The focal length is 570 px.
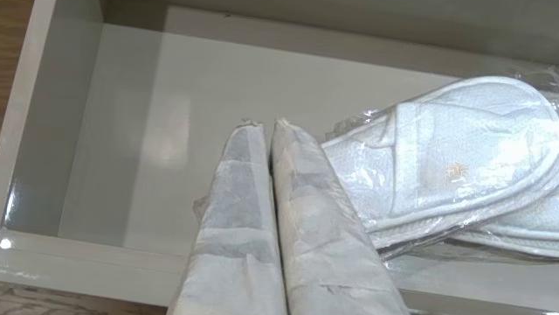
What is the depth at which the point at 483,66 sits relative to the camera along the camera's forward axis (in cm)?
61.4

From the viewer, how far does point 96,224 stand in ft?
1.712

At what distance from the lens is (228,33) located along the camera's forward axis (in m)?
0.592

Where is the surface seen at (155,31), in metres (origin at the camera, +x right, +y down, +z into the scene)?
(-0.131, -0.132, 0.584)

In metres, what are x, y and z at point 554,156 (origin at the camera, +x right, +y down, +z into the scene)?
(0.234, -0.001, 0.513)

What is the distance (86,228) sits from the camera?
1.703 feet

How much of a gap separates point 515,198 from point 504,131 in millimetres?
57

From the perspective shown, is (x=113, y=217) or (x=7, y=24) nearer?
(x=113, y=217)

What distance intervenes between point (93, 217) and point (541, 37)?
1.512ft

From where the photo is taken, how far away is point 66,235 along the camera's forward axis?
51.5 centimetres

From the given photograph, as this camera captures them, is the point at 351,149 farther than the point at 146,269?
Yes

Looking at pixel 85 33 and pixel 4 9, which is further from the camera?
pixel 4 9

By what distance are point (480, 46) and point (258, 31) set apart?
0.743ft

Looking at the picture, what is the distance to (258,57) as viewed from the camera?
23.27 inches

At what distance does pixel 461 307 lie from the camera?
418 millimetres

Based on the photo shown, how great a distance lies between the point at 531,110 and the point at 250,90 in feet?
0.846

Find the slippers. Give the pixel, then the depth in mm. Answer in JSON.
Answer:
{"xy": [488, 163], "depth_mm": 500}

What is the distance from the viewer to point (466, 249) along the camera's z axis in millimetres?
552
